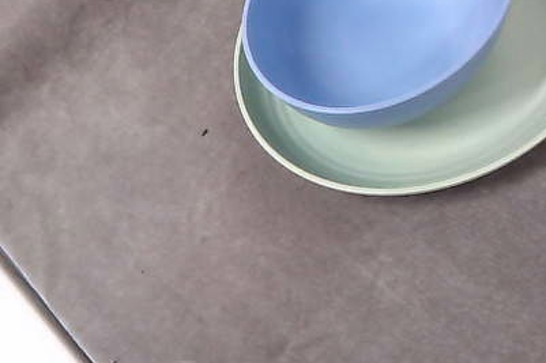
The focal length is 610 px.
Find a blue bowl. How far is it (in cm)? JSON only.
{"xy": [371, 25], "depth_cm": 36.6}
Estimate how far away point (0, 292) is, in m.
0.419
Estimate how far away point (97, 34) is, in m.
0.466
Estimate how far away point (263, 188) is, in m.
0.367
